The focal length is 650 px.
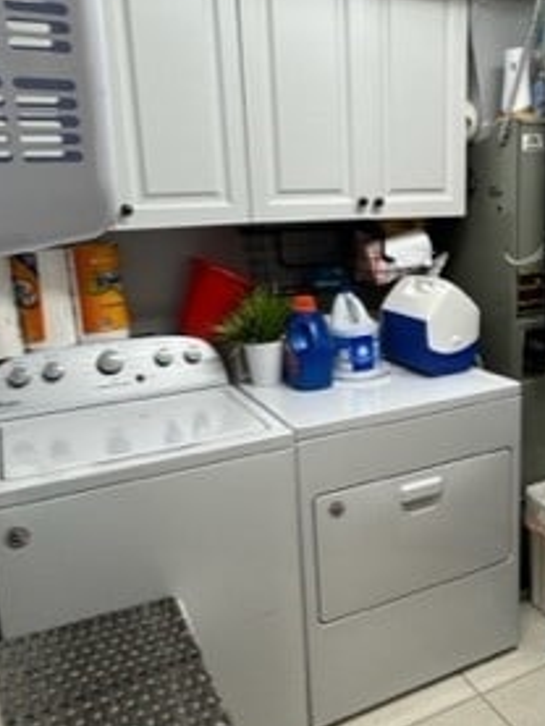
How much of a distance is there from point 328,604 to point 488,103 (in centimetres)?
167

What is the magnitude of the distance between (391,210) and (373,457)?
2.74 ft

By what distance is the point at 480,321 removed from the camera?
217 cm

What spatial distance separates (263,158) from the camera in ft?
6.22

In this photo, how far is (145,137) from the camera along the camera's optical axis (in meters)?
1.81

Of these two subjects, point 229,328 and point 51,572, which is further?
point 229,328

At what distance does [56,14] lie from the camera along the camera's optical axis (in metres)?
0.72

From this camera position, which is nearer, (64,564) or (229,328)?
(64,564)

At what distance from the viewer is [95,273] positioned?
2.00 metres

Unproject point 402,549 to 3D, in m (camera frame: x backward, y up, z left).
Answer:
(-1.78, -0.51, -0.37)

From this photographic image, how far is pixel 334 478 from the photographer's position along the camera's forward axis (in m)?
1.66

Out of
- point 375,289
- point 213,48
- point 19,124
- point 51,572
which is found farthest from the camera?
point 375,289

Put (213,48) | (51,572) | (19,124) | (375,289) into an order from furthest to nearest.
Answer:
(375,289) > (213,48) > (51,572) > (19,124)

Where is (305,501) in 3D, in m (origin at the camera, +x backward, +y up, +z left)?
(-1.65, -0.34, -0.10)

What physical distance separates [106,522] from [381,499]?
68 cm

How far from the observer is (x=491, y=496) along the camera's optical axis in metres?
1.86

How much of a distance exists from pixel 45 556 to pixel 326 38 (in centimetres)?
155

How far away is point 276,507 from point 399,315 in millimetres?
741

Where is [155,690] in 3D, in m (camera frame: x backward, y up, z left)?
(-1.24, -0.58, 0.19)

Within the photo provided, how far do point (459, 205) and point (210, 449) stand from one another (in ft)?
3.96

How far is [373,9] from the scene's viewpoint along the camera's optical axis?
6.21 ft

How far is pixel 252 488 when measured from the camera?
158 centimetres

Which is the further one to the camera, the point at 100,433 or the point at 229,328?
the point at 229,328
